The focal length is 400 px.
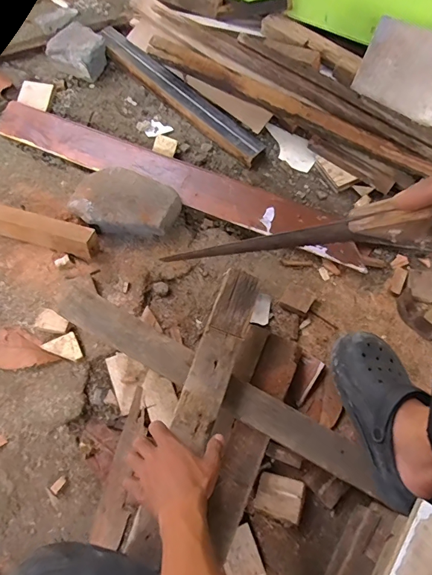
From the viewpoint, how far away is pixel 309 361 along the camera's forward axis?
0.724 metres

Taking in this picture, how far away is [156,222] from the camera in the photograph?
79.0 centimetres

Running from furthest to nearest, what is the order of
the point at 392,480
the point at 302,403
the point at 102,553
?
the point at 302,403, the point at 392,480, the point at 102,553

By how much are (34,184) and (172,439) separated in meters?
0.676

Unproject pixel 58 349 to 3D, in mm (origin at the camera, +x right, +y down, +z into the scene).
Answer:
(-289, 114, 741)

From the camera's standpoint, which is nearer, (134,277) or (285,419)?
(285,419)

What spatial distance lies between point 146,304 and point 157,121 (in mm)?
476

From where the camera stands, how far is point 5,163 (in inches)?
36.61

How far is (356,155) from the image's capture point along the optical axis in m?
0.888

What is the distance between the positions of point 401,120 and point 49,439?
3.108ft

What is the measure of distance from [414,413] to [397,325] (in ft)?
0.860

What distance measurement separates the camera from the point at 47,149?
933 mm

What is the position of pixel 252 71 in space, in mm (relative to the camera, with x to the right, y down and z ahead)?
(84, -498, 931)

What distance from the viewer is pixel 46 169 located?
3.052 ft

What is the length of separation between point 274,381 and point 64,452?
14.95 inches

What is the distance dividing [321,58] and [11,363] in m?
0.953

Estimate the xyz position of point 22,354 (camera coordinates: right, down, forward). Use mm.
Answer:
(-359, 123, 748)

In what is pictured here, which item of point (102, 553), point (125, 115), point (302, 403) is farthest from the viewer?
point (125, 115)

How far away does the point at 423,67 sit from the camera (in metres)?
0.868

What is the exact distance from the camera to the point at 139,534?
1.761ft

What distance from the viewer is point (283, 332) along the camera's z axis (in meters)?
0.782

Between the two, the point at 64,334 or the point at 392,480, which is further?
the point at 64,334

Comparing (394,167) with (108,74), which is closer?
(394,167)
